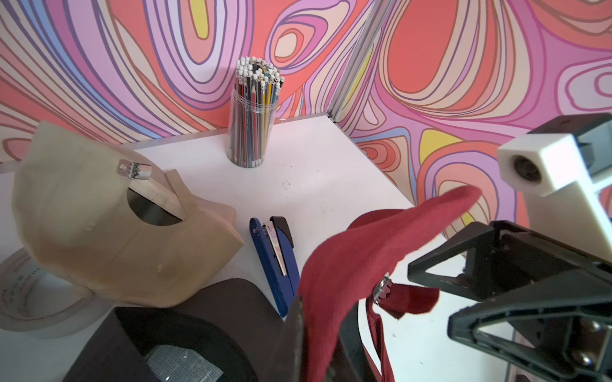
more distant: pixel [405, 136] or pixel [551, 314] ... pixel [405, 136]
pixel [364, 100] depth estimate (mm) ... 708
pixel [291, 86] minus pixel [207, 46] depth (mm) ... 198
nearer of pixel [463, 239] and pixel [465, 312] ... pixel [465, 312]
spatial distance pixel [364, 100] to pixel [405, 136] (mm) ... 178
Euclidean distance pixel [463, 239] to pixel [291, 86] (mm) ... 549
